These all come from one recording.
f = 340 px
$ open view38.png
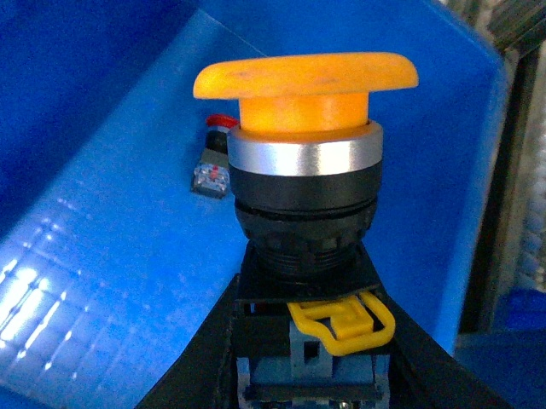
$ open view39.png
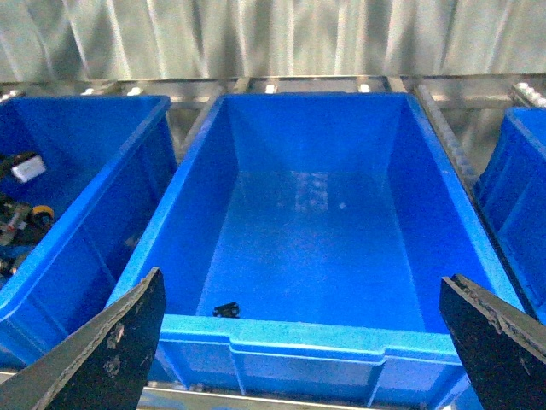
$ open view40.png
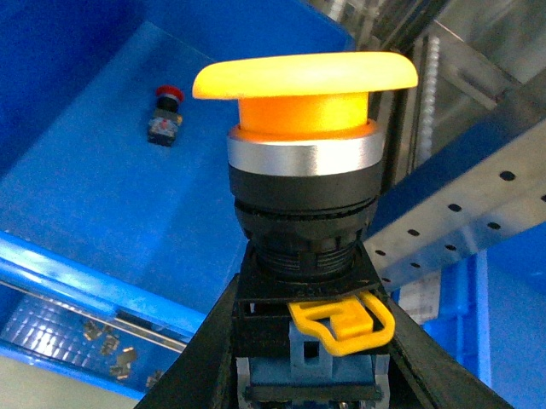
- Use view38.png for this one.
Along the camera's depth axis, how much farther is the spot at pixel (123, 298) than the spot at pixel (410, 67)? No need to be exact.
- 22 cm
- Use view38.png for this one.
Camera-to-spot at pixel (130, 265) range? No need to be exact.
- 29 cm
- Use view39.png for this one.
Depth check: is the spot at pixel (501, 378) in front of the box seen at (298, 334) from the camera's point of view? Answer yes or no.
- yes
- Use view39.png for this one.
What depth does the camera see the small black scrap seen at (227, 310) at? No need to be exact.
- 48 cm
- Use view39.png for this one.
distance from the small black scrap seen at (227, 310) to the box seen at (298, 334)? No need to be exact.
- 23 cm
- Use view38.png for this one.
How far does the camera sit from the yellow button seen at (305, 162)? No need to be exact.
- 6 cm
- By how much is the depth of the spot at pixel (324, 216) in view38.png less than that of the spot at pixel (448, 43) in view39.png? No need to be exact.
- 95 cm
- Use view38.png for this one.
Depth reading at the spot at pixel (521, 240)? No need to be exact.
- 54 cm
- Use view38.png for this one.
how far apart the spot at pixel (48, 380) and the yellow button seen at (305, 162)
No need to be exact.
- 29 cm
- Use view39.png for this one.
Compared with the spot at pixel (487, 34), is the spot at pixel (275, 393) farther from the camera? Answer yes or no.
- no
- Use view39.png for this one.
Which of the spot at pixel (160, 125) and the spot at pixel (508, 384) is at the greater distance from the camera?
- the spot at pixel (160, 125)
